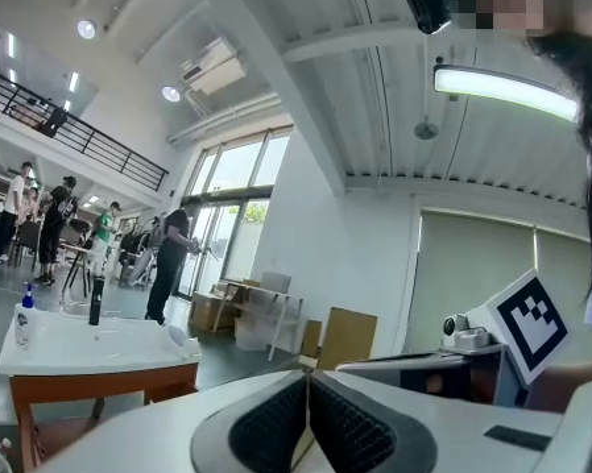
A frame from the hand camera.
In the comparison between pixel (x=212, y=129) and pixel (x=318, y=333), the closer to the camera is pixel (x=318, y=333).
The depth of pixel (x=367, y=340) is 6.9 feet.
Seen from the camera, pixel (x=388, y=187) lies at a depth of 8.7 feet.
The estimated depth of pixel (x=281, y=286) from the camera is 8.0 feet.
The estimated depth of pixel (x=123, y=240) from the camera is 14.0 feet.
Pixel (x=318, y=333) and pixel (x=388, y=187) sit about 7.3 feet from each other.
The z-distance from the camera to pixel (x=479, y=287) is 6.3 feet.
